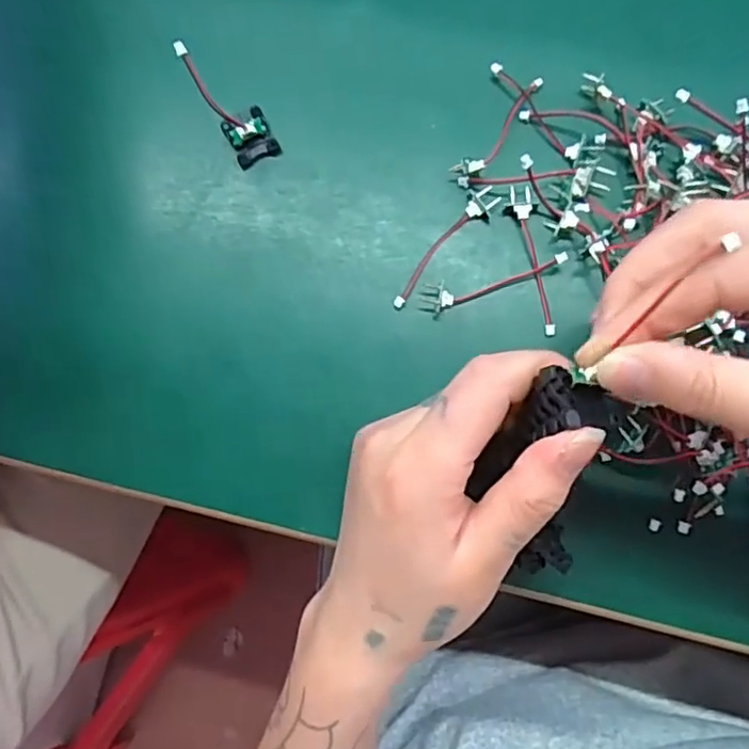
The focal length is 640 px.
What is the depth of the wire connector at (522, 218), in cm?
28.6
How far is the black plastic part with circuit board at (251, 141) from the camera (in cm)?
30.1
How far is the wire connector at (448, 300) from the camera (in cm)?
28.5
